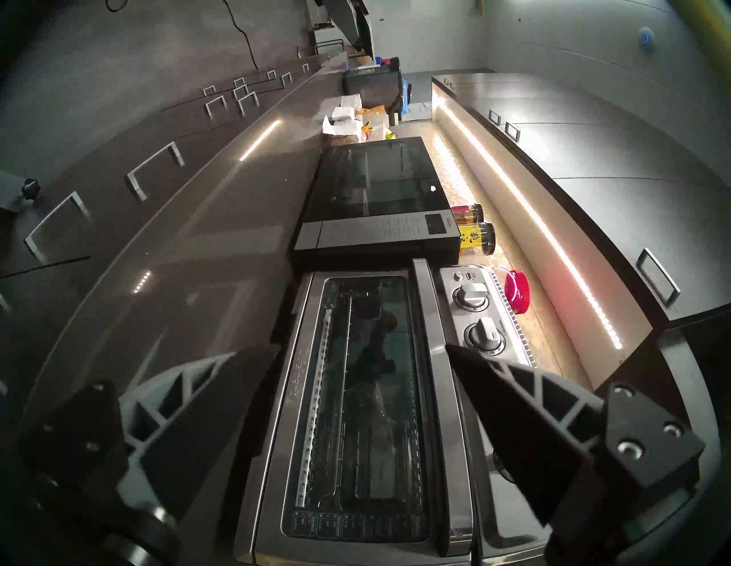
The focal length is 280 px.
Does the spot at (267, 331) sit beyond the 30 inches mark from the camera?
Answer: no
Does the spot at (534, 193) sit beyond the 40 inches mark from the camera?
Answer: no
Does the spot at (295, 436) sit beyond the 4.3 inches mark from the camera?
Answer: yes
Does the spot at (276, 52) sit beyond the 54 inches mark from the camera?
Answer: yes
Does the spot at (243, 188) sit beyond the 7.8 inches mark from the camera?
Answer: yes
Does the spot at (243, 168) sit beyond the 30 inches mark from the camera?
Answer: no
